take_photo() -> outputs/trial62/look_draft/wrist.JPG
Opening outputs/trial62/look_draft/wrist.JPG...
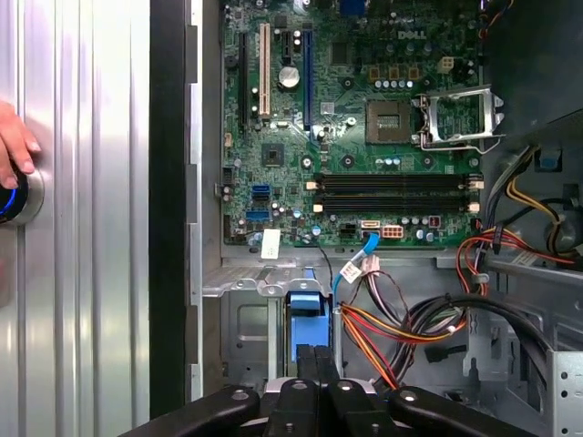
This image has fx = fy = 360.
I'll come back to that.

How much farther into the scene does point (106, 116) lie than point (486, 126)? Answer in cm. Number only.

5.3

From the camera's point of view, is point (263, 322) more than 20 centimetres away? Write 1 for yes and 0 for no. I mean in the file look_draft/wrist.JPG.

1

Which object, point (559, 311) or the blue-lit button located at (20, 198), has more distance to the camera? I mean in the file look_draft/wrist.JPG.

blue-lit button located at (20, 198)

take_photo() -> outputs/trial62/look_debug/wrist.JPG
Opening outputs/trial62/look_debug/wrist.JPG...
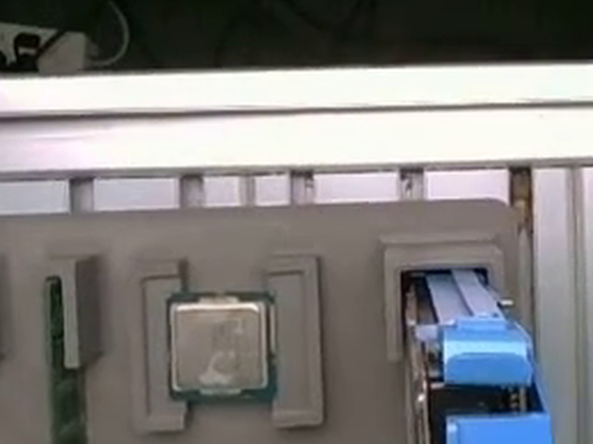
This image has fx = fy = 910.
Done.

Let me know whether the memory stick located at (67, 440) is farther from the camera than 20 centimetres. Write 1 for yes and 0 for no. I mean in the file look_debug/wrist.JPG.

1

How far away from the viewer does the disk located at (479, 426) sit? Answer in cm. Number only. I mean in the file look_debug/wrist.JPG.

17.4

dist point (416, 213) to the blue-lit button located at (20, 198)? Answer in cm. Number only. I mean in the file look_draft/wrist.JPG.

38.3

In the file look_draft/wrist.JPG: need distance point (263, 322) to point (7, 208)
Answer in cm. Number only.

27.1

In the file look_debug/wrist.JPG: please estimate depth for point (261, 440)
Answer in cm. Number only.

33.7

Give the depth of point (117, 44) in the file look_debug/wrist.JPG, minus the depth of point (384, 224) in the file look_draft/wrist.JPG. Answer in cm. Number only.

86.2

